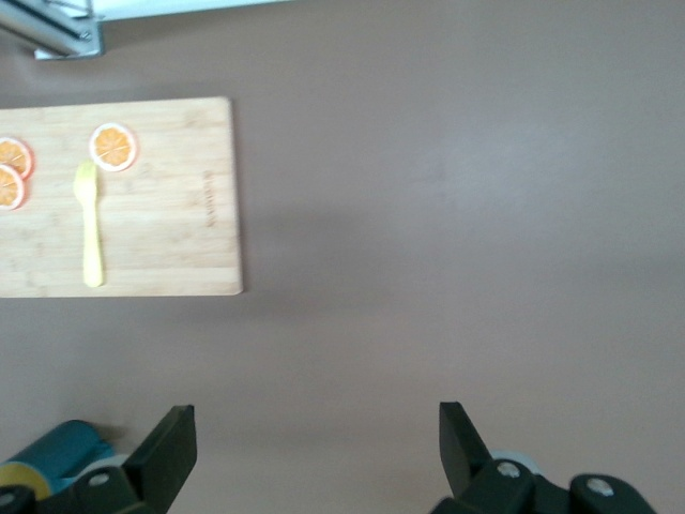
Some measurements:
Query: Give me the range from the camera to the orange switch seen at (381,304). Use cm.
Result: This photo doesn't show any orange switch.
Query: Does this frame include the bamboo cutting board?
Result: Yes.
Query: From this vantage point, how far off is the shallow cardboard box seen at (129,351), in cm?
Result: I can't find the shallow cardboard box in this picture.
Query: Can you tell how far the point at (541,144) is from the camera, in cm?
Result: 47.9 centimetres.
